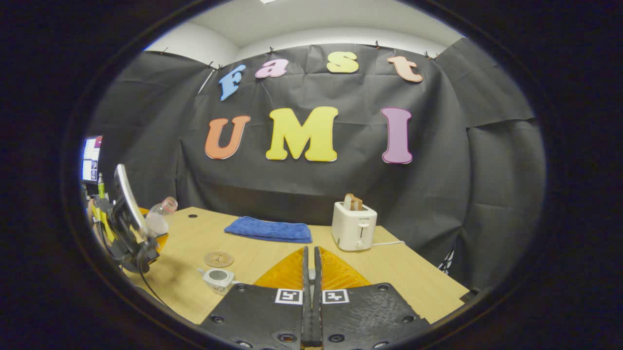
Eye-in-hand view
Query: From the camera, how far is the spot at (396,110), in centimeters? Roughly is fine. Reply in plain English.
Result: Looks like 58 cm.
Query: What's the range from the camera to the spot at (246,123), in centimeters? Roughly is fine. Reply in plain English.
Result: About 83 cm from the camera.
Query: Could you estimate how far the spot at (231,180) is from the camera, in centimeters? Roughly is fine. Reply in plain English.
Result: Estimated at 86 cm.
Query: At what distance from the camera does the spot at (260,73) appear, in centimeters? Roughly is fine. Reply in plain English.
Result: The camera is 77 cm from the spot at (260,73).
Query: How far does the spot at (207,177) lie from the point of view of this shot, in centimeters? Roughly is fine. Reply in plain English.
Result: About 89 cm from the camera.
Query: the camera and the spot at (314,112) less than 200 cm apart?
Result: Yep
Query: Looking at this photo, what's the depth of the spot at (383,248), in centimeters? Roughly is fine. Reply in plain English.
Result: Roughly 53 cm.
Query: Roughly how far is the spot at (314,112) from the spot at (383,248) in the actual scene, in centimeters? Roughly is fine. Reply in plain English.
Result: Straight line: 76 cm.
